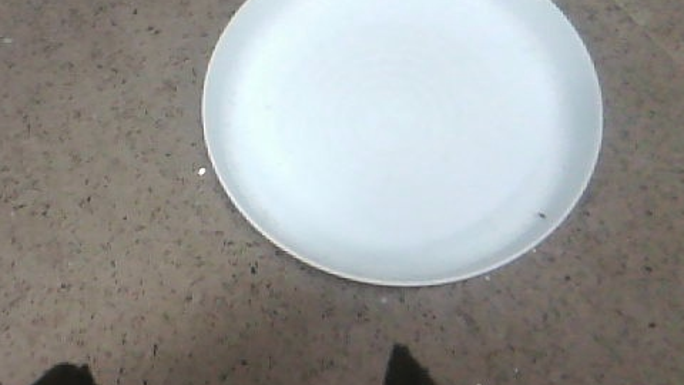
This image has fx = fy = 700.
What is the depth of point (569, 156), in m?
0.322
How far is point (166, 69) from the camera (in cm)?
36.3
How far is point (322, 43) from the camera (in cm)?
35.7
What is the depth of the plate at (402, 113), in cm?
31.9
